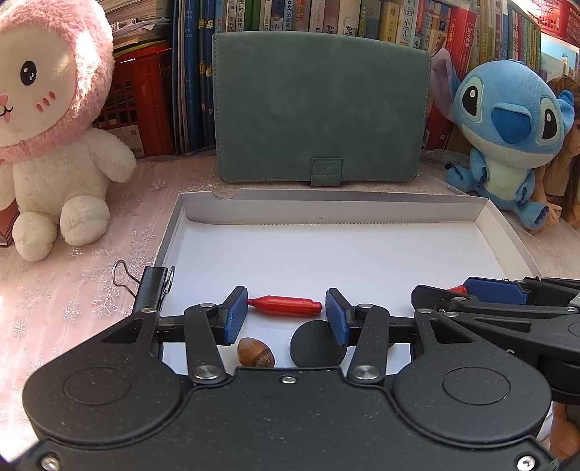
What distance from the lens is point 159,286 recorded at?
137mm

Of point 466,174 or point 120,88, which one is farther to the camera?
point 466,174

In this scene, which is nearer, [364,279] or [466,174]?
[364,279]

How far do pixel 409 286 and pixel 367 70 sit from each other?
19.5 centimetres

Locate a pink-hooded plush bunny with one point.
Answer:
(47, 137)

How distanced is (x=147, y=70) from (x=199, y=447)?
0.301 meters

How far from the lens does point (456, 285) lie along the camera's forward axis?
0.187 metres

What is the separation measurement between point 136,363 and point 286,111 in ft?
0.749

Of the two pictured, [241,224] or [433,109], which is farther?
[433,109]

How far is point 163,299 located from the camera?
13.8 centimetres

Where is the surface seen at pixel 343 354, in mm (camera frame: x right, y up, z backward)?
(32, -74, -144)

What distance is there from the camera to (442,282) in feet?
0.621

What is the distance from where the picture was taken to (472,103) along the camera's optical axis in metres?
0.222

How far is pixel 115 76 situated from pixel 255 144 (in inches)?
6.96

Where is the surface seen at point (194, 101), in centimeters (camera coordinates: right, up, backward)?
(-10.6, 14.3, -27.0)

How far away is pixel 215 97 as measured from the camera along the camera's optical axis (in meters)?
0.218

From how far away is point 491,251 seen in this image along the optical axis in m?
0.216

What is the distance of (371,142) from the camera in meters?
0.253
